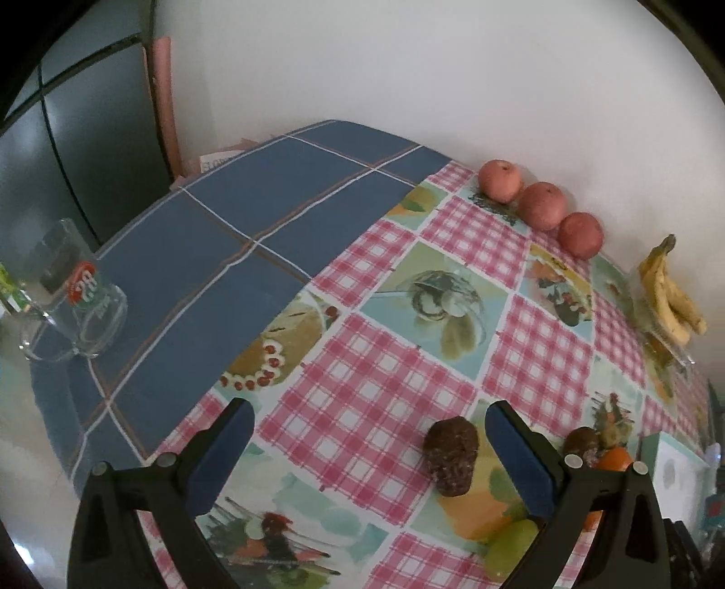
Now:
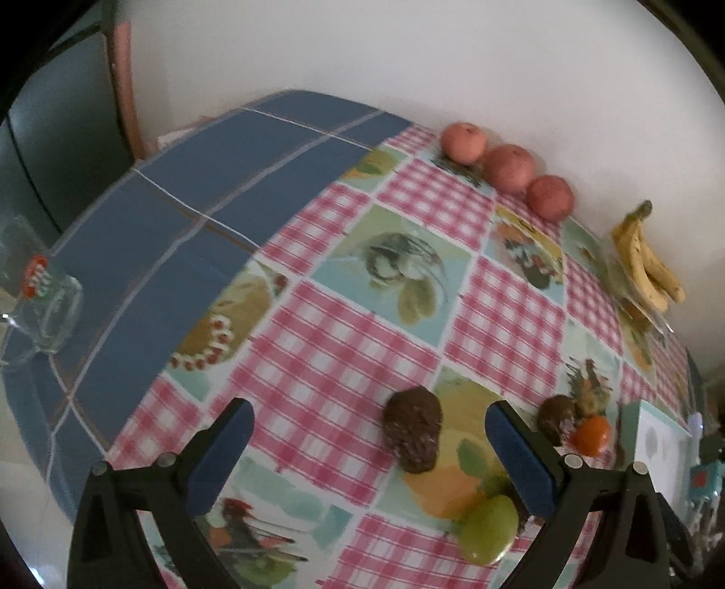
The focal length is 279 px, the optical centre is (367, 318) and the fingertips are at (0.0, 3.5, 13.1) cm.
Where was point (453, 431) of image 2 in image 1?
[486, 459]
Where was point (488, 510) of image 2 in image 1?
[514, 533]
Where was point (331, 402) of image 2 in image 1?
[377, 428]
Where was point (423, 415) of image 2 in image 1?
[462, 442]
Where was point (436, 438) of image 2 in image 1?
[472, 464]
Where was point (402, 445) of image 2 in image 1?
[440, 470]
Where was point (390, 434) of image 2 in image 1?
[431, 459]
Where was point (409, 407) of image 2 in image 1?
[450, 434]
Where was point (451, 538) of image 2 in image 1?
[476, 558]
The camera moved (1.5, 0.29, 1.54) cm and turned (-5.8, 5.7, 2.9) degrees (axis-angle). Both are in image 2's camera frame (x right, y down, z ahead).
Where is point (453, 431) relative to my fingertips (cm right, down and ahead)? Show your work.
Match in image 1: (486, 459)
Lens distortion: too large to triangulate
Estimated depth ≈ 18.3 cm
Right of the camera ≈ 6.2 cm
Down from the camera ≈ 8.1 cm
Offset = (right, down, depth) − fingertips = (6.2, 8.1, 18.3) − (0.0, 3.5, 13.1) = (6.2, 4.6, 5.2) cm
Between the fingers? no
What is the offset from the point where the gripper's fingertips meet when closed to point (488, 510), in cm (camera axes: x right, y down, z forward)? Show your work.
Match in image 1: (514, 533)
Lens distortion: too large to triangulate
Estimated depth ≈ 13.8 cm
Right of the camera ≈ 7.9 cm
Down from the camera ≈ 12.6 cm
Offset = (right, down, depth) − fingertips = (7.9, 12.6, 13.8) − (0.0, 3.5, 13.1) = (7.9, 9.1, 0.7) cm
Between the fingers? no
